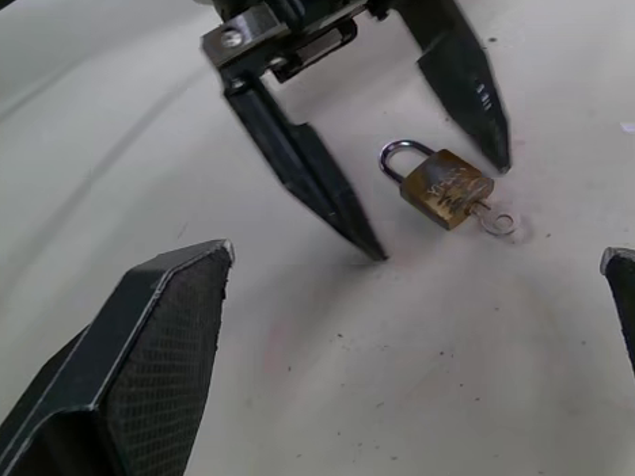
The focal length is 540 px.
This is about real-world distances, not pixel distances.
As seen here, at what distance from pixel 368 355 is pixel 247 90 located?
8.3 cm

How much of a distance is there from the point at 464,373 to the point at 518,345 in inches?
0.67

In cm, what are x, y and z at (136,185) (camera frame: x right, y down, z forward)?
(-7.2, -2.1, 21.8)

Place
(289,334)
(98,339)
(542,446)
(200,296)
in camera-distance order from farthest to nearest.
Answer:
(289,334)
(542,446)
(200,296)
(98,339)

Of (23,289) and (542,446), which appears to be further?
(23,289)

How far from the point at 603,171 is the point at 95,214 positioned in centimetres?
18.6

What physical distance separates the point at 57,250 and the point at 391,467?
0.15m

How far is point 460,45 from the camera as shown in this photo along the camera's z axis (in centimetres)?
17.2

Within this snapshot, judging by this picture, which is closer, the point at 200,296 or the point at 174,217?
the point at 200,296

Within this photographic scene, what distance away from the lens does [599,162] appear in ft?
0.57

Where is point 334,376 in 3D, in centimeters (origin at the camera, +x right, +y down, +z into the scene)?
(0.5, 4.0, 15.5)

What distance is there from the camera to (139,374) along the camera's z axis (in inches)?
2.60

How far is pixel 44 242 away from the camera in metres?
0.21

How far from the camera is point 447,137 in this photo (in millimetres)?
193

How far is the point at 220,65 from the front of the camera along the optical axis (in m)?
0.14

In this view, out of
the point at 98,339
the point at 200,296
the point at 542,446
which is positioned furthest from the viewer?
the point at 542,446

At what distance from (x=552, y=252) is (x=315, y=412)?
85mm

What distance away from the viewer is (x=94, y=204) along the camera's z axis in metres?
0.22

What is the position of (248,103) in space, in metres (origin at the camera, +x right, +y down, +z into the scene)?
(-0.019, -0.038, 0.151)

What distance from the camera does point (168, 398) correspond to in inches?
2.89

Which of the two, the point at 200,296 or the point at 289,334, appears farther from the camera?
the point at 289,334

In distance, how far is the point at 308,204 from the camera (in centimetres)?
15.8

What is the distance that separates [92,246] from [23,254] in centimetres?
2.9
